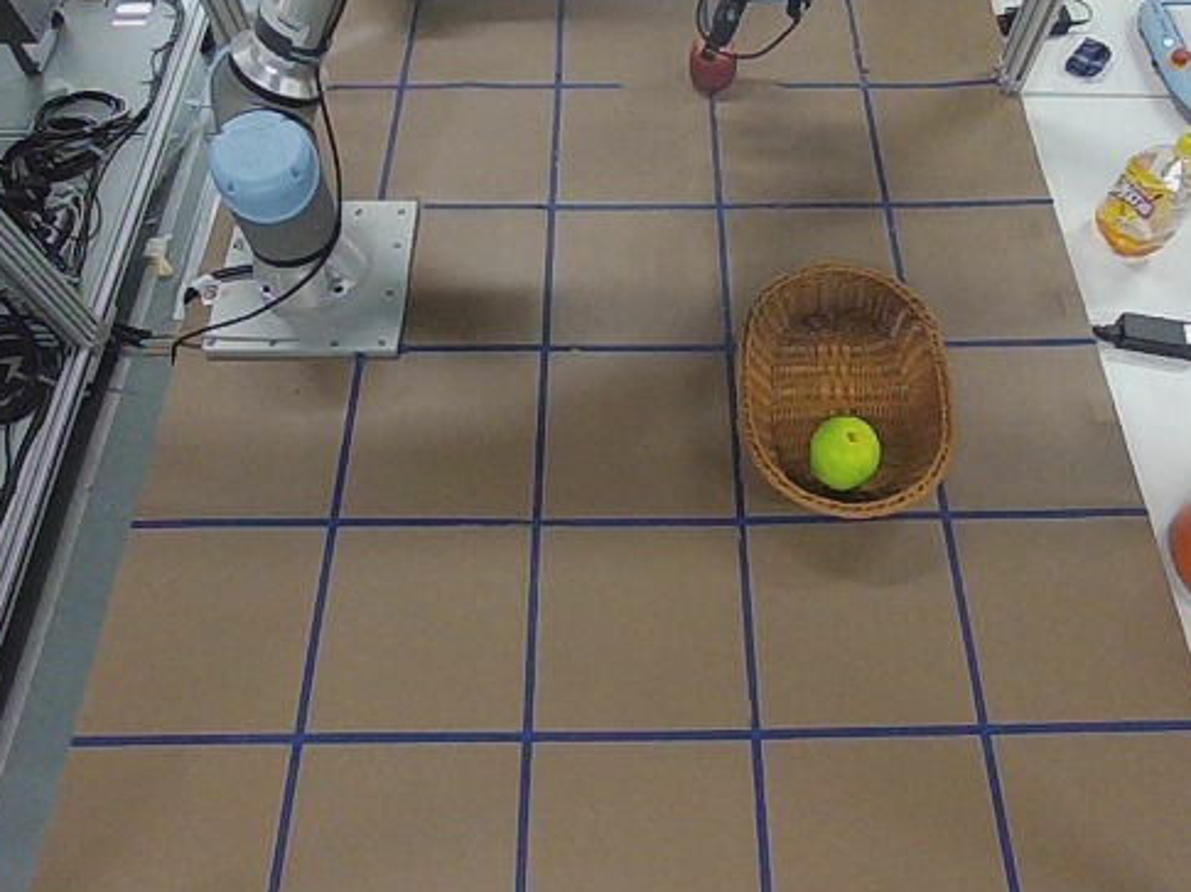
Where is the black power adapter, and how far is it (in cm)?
(1152, 335), 125.6 cm
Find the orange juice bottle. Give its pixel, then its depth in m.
(1152, 200), 1.263 m
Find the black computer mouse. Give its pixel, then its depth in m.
(1091, 57), 1.523 m
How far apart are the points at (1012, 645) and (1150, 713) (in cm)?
14.8
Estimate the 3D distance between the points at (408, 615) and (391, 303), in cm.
42.0
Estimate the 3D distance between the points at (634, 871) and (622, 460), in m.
0.441
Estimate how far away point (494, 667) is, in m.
0.979
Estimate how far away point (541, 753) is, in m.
0.937
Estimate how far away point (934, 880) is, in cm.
87.6
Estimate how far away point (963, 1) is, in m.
1.511
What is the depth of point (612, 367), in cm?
116.7
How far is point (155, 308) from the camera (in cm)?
217.9
